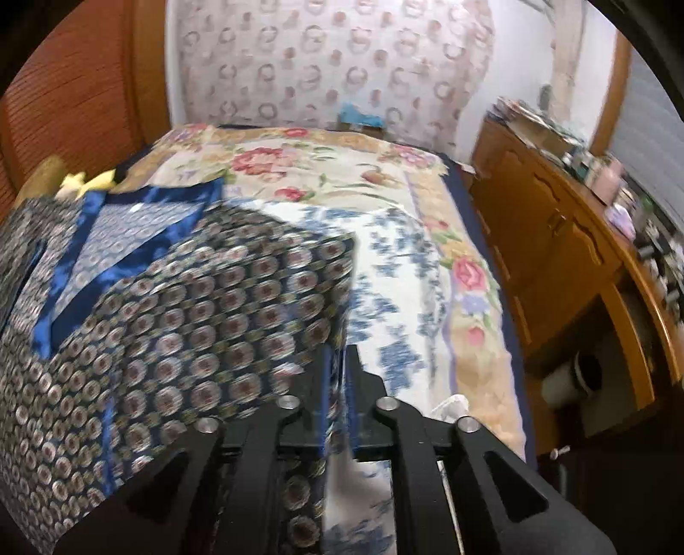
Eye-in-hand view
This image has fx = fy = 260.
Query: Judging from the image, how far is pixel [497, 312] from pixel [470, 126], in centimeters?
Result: 169.3 cm
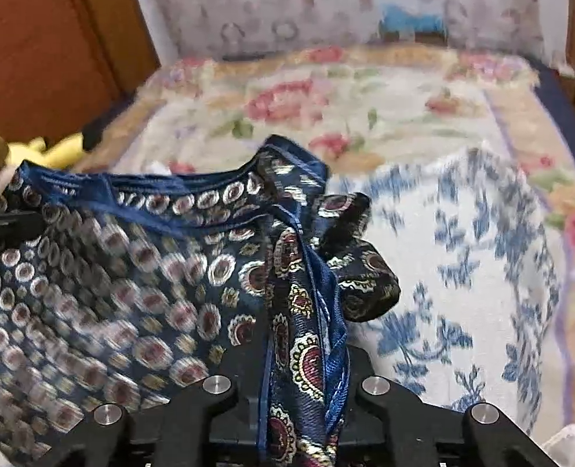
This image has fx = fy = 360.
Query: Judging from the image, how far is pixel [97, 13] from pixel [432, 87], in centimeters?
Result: 124.2 cm
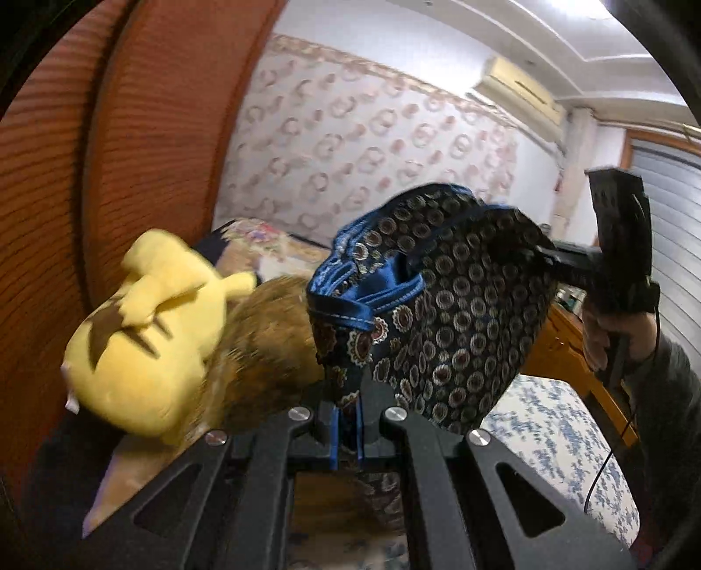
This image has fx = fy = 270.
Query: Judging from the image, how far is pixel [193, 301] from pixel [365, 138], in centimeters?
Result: 179.6 cm
